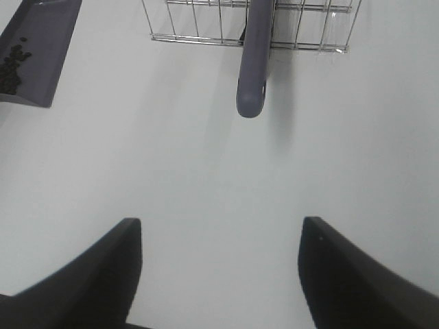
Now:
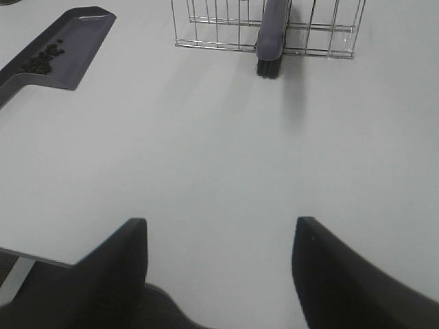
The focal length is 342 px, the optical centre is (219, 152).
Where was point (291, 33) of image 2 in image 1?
[279, 17]
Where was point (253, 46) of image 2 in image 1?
[237, 40]
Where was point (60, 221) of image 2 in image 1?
[57, 269]
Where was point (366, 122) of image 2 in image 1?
[355, 139]
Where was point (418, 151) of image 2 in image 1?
[404, 175]
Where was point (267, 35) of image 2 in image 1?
[246, 88]
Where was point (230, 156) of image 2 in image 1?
[216, 187]
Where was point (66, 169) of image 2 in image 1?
[54, 209]
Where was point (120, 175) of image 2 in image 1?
[108, 214]
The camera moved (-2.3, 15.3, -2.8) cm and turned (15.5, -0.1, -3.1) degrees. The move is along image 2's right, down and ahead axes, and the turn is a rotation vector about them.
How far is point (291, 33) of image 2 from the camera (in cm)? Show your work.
Match in image 1: (279, 17)
Lens distortion: small
With the camera's turn undone = (279, 17) rotated by (-15.5, 0.1, 3.1) degrees = (280, 119)
Parallax in y = 119 - 33 = 86 px
Pixels from centre = 119 - 152 = -33 px
Depth = (focal length × move down - pixels from centre × move ahead) / parallax = (342 × 15.3 - (-33) × (-2.8)) / 86 = (5232.6 - 92.4) / 86 = 5140.2 / 86 = 59.8 cm
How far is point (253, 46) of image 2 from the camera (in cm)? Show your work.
Match in image 1: (237, 40)
Lens distortion: small
With the camera's turn undone = (237, 40) rotated by (-15.5, 0.1, 3.1) degrees = (240, 137)
Parallax in y = 137 - 46 = 91 px
Pixels from centre = 137 - 152 = -15 px
Depth = (focal length × move down - pixels from centre × move ahead) / parallax = (342 × 15.3 - (-15) × (-2.8)) / 91 = (5232.6 - 42) / 91 = 5190.6 / 91 = 57.0 cm
